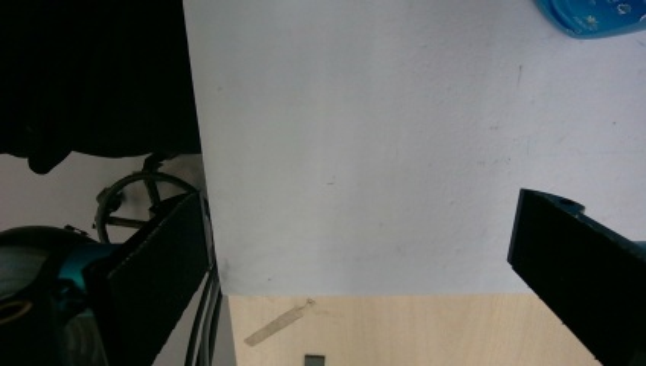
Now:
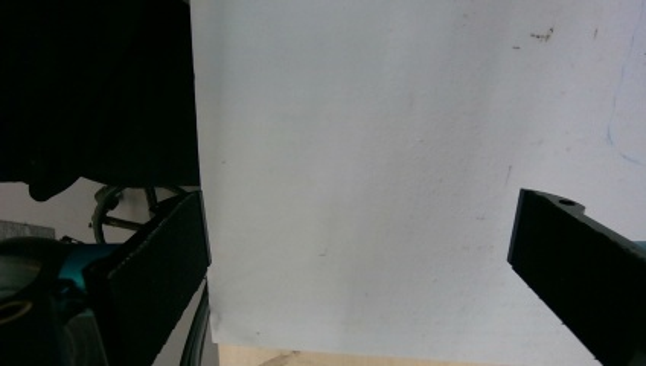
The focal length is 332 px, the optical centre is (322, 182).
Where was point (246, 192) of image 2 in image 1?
[246, 124]
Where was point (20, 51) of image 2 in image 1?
[5, 3]
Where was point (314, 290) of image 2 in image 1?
[325, 226]
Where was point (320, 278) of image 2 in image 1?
[330, 212]
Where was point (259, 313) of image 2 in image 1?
[269, 257]
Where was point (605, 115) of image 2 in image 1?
out of view
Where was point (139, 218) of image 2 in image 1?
[141, 216]
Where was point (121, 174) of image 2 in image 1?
[118, 139]
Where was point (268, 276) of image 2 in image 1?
[276, 215]
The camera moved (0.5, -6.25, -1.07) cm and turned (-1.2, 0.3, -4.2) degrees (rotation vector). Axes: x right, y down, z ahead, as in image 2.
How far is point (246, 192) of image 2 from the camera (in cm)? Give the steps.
Match in image 1: (246, 124)
Lens distortion: small
Without the rotation = (246, 124) rotated by (1.2, -0.3, 4.2) degrees = (249, 111)
Shift in y = 111 - 192 = -81 px
Pixels from centre = 111 - 182 = -71 px
Depth = (focal length × move down - pixels from centre × move ahead) / shift = (332 × (-6.25) - (-71) × (-1.07)) / (-81) = (-2075 - 75.97) / (-81) = -2150.97 / (-81) = 26.6 cm
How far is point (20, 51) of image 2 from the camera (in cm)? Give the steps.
Match in image 1: (5, 3)
Lens distortion: small
Without the rotation = (5, 3) rotated by (1.2, -0.3, 4.2) degrees = (12, -30)
Shift in y = -30 - 51 = -81 px
Pixels from centre = -30 - 182 = -212 px
Depth = (focal length × move down - pixels from centre × move ahead) / shift = (332 × (-6.25) - (-212) × (-1.07)) / (-81) = (-2075 - 226.84) / (-81) = -2301.84 / (-81) = 28.4 cm
